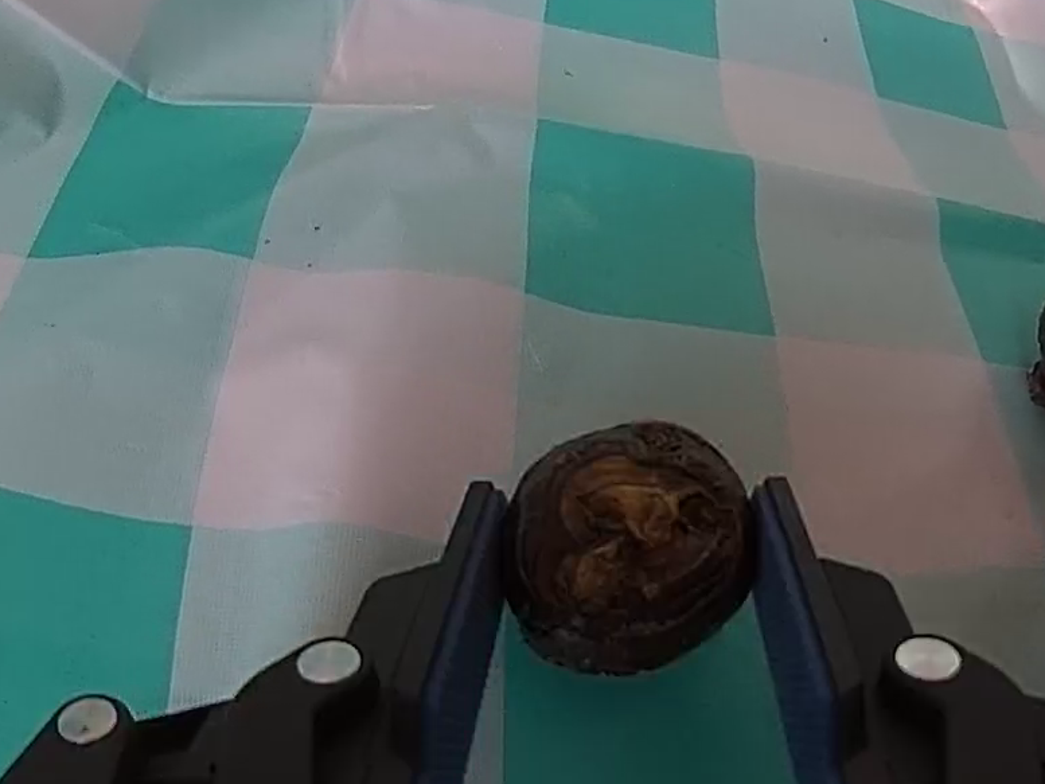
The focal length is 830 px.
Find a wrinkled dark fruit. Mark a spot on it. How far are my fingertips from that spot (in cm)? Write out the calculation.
Where the fingertips would meet: pixel (630, 518), depth ≈ 13.1 cm
Wrinkled dark fruit: pixel (631, 565), depth ≈ 10.4 cm
Forward = object depth − fingertip depth = 10.4 − 13.1 = -2.7 cm
Right of the fingertips ≈ 0.0 cm
Down from the fingertips ≈ 0.0 cm
Total distance = √(forward² + right² + down²) = √((-2.7)² + 0.0² + 0.0²) = 2.7 cm
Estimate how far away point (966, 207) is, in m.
0.23
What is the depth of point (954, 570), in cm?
15.2
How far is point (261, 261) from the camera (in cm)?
15.8
